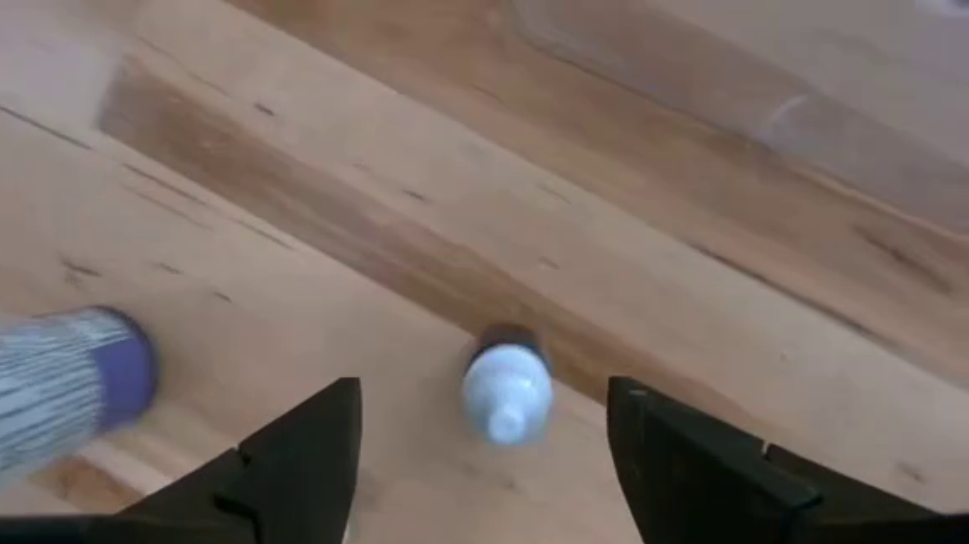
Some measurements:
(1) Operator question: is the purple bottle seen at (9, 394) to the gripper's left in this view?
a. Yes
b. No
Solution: a. Yes
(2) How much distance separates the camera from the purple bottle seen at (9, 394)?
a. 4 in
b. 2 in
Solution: a. 4 in
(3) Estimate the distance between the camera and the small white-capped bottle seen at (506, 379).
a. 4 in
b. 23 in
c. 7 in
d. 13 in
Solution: a. 4 in
